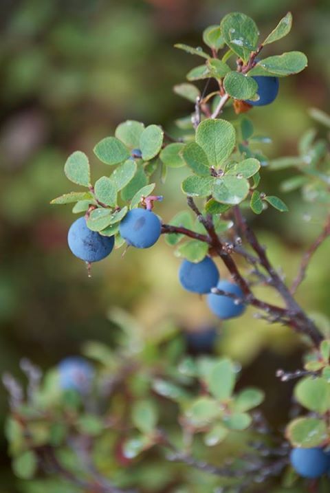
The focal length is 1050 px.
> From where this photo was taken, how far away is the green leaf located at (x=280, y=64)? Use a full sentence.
Measured from the camera, the green leaf located at (x=280, y=64) is 7.1 inches away.
